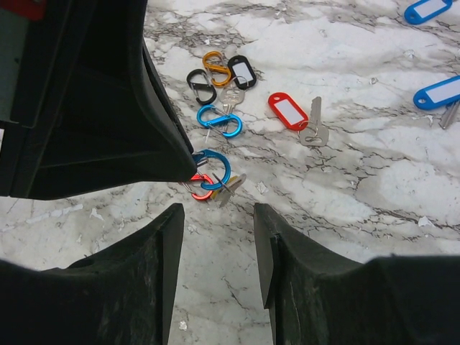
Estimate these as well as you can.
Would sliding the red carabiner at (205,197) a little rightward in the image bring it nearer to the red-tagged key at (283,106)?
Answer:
yes
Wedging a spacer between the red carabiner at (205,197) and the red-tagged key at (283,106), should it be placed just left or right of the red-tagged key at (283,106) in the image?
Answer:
left
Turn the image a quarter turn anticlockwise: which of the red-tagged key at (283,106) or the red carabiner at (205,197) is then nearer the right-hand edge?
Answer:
the red carabiner
